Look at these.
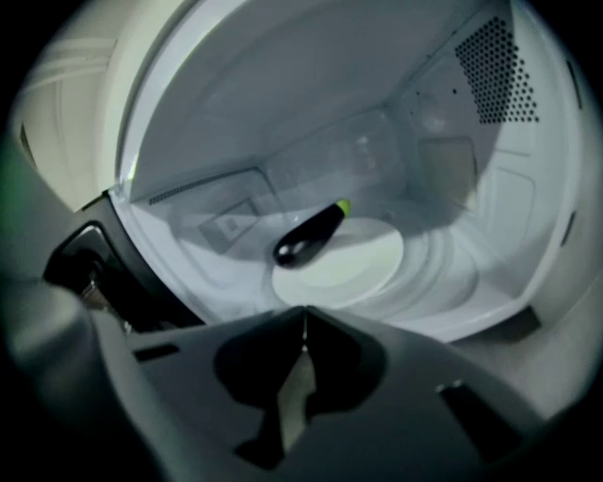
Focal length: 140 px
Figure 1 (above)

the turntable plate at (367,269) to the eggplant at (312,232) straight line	3 in.
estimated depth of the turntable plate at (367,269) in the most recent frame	5 in.
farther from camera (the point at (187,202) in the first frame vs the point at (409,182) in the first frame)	The point at (409,182) in the first frame.
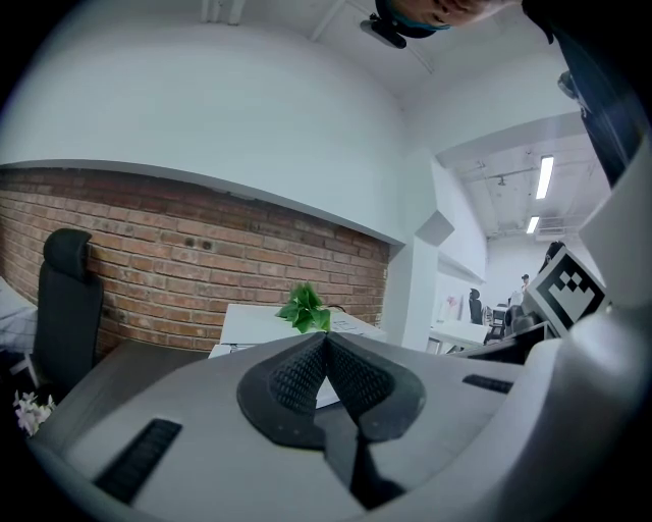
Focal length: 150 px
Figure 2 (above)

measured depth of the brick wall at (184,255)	19 in.
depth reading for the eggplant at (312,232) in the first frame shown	7 in.
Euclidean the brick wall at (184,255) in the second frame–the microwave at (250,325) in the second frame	17 in.
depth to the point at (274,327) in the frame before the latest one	3 in.
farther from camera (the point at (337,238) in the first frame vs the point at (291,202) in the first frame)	The point at (291,202) in the first frame.
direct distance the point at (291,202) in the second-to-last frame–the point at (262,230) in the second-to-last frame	4 in.
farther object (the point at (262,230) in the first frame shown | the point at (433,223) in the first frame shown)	The point at (262,230) in the first frame shown.
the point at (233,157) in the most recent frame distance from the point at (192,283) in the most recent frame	20 in.
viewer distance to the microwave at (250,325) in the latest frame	13 in.
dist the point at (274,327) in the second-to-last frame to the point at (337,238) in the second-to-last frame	6 in.
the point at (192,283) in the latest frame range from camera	19 in.
